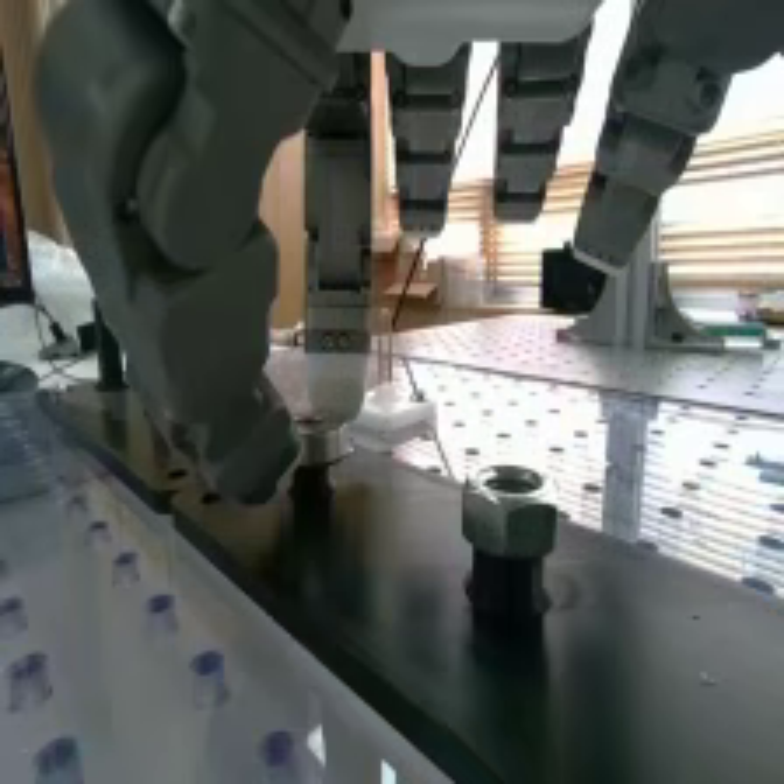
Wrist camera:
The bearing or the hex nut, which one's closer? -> The hex nut.
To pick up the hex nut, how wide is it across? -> 1.8 cm.
